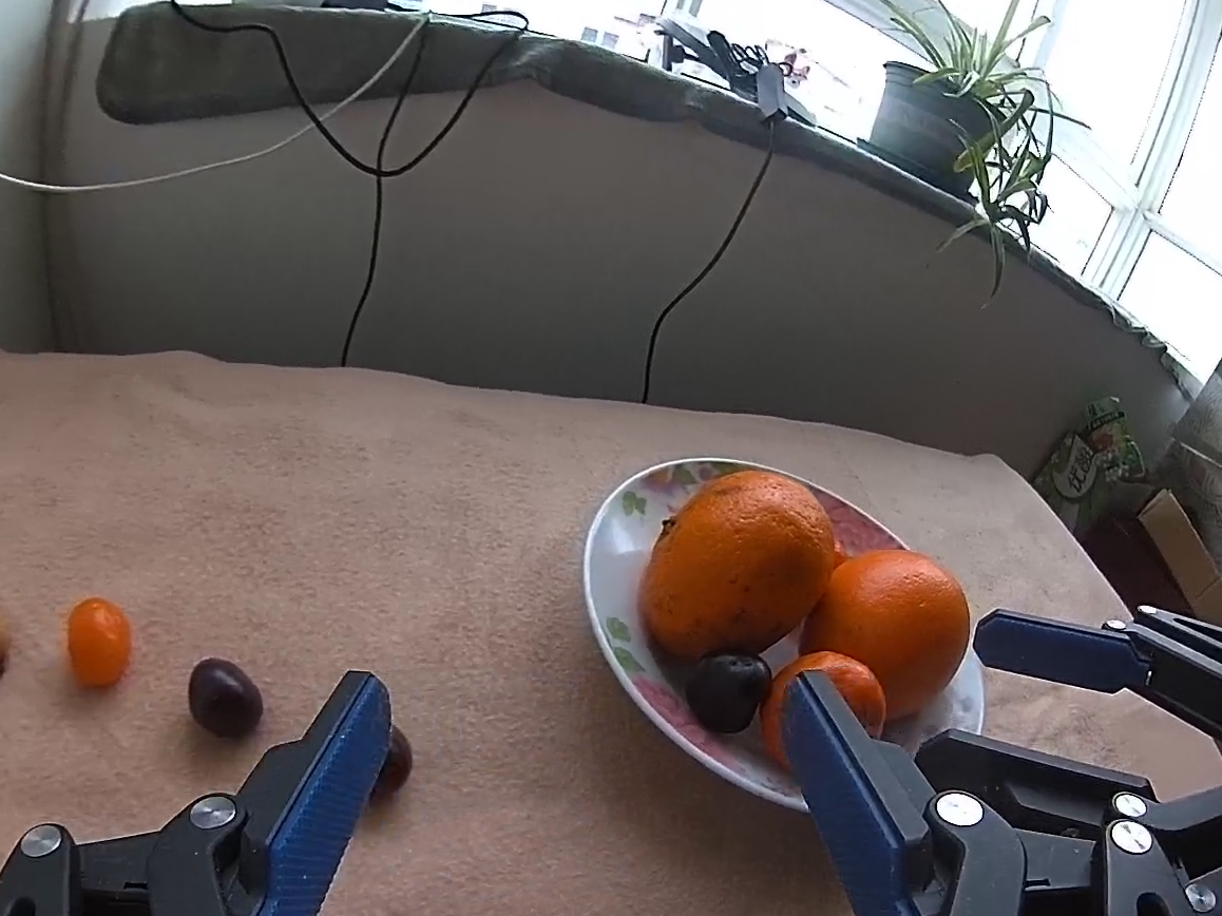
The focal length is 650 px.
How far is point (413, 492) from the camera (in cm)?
27.5
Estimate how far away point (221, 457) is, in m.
0.253
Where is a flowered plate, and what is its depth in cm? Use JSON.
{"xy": [630, 518], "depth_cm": 26.0}
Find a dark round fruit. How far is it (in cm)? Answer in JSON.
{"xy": [724, 685], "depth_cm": 19.4}
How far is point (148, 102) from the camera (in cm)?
29.6
